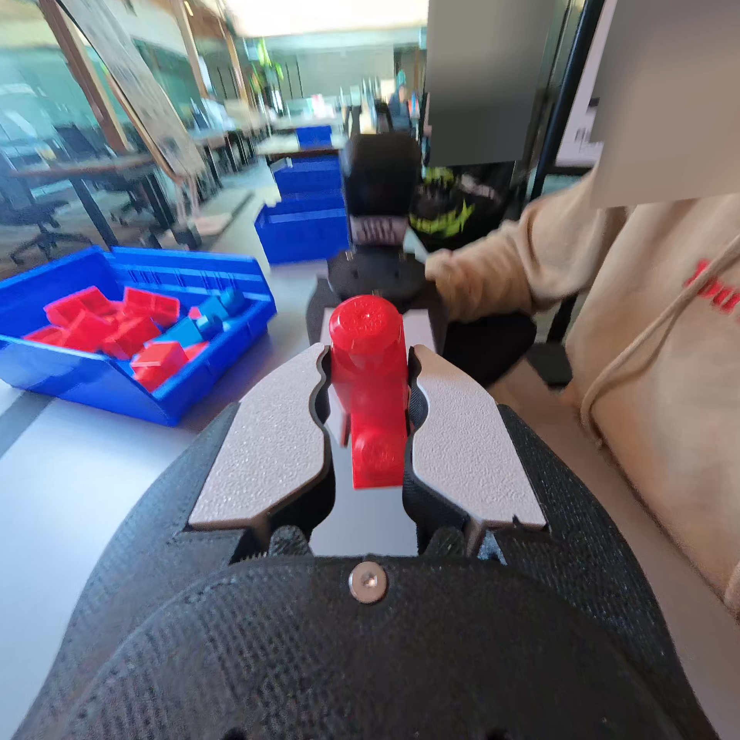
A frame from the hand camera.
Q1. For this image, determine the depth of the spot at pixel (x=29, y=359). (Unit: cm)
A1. 29.6 cm.

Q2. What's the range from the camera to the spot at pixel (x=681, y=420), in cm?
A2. 22.0 cm.

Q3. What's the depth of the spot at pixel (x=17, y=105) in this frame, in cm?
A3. 404.9 cm.

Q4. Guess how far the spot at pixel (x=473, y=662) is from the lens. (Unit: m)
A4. 0.042 m.

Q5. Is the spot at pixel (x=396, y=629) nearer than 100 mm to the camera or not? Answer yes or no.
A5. Yes.

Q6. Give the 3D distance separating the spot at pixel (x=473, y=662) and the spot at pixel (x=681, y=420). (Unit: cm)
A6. 27.3 cm.

